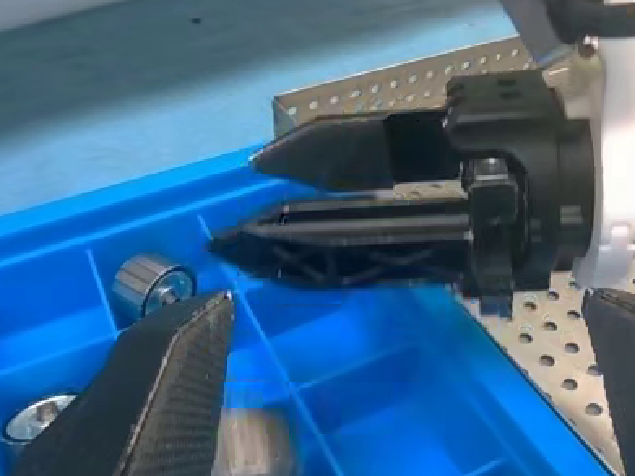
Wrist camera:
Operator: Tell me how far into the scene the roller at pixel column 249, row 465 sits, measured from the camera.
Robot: Estimated at 206 mm.
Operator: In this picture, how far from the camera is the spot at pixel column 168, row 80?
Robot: Somewhere near 477 mm.
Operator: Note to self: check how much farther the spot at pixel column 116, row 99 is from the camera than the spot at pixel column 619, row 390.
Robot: Depth difference is 368 mm.
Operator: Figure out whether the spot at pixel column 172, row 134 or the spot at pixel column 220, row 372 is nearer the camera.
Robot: The spot at pixel column 220, row 372 is closest.
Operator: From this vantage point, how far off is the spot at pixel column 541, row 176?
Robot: 167 mm.
